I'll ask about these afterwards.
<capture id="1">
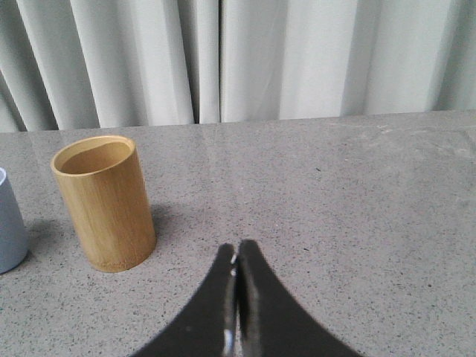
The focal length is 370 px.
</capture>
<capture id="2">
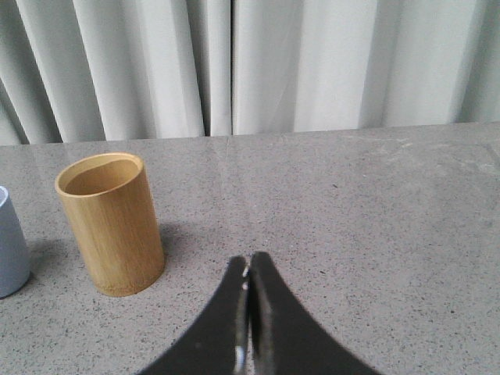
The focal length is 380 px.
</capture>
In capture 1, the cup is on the left.
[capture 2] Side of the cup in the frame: left.
